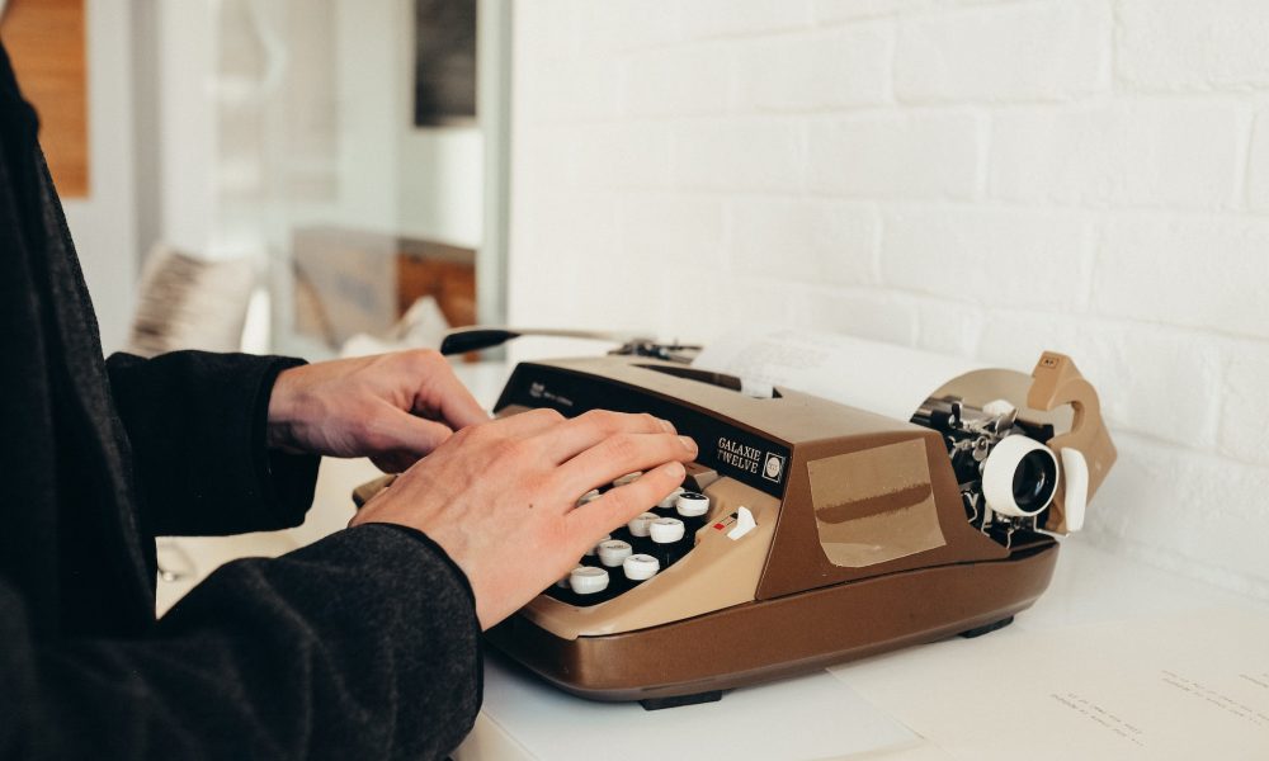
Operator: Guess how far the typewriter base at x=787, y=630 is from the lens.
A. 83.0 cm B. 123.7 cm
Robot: A. 83.0 cm
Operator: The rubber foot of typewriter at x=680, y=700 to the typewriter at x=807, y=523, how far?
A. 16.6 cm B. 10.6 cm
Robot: B. 10.6 cm
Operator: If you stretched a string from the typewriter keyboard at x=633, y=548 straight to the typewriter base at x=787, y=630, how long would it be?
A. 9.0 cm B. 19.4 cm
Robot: A. 9.0 cm
